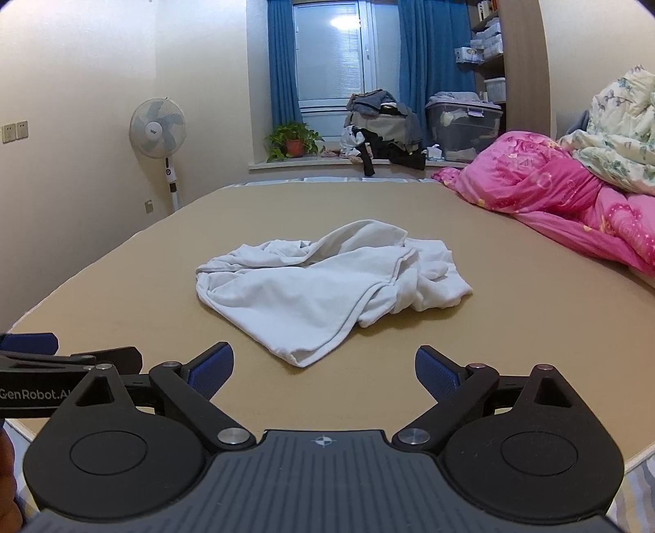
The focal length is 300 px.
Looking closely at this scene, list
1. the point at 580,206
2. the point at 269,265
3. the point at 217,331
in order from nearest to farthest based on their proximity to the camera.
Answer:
the point at 217,331
the point at 269,265
the point at 580,206

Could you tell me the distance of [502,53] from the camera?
5.008ft

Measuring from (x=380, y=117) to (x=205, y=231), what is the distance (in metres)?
1.751

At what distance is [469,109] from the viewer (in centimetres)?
178.5

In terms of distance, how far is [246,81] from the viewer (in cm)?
182.3

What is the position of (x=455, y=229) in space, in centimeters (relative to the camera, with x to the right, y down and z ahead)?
(35.4, -12.8, 81.2)

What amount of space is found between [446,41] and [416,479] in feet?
9.862

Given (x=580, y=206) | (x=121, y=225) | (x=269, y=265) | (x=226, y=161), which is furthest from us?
(x=226, y=161)

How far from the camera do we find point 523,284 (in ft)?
1.697

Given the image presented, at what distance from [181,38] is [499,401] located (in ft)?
8.737

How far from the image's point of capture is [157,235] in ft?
2.841

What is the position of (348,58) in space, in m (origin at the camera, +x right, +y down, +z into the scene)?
(0.179, -1.946, 2.293)

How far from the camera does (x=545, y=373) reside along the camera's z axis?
7.5cm

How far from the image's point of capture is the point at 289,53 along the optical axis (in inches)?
87.11

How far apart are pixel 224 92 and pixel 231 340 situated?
2.098 m

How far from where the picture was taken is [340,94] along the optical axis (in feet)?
8.001

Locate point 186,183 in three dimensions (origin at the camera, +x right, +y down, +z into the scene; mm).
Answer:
(-1093, -700, 2118)

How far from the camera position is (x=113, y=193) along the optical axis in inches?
64.86

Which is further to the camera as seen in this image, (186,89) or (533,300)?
(186,89)

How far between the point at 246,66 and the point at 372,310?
2.128 m

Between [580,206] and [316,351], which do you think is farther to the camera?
[580,206]

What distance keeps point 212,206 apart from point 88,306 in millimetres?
759

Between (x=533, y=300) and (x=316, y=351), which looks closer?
(x=316, y=351)
